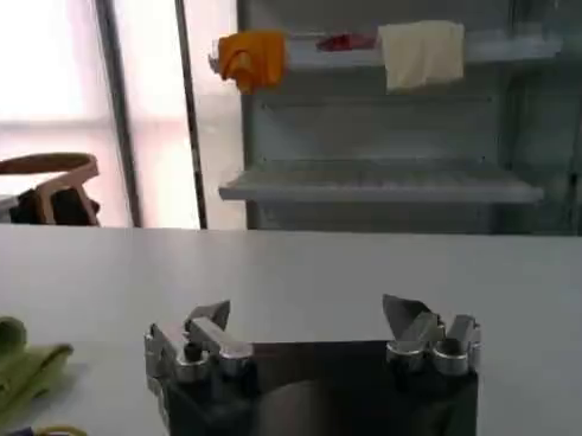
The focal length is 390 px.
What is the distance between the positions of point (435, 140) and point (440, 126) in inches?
1.99

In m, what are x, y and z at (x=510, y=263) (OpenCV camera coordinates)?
(0.265, 0.055, 0.465)

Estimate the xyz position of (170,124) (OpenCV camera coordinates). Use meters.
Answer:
(-0.553, -0.425, 1.817)

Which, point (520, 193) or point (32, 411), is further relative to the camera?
point (520, 193)

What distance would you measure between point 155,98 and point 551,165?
1582mm

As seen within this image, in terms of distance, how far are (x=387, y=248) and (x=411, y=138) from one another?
3.194ft

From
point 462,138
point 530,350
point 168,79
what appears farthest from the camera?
point 168,79

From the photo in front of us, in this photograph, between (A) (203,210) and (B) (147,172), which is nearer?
(A) (203,210)

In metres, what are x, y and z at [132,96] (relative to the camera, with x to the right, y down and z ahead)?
(-0.728, -0.556, 1.822)

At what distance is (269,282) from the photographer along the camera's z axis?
44.6cm

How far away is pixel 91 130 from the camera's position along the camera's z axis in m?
1.938

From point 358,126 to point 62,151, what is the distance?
1520 millimetres

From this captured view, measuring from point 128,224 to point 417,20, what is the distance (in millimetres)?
1611

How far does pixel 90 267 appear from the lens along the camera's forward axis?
513mm

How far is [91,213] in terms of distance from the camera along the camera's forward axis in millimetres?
1725

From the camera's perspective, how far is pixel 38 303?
1.390 feet

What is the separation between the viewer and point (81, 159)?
1.856 metres

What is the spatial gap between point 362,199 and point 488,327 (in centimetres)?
78.4

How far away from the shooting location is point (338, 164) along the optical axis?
1413mm

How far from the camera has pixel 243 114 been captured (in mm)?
1483

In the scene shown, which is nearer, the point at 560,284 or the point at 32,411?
the point at 32,411

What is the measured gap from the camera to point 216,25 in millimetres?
1621

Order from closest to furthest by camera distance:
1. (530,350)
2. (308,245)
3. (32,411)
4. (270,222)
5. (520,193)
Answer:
(32,411)
(530,350)
(308,245)
(520,193)
(270,222)
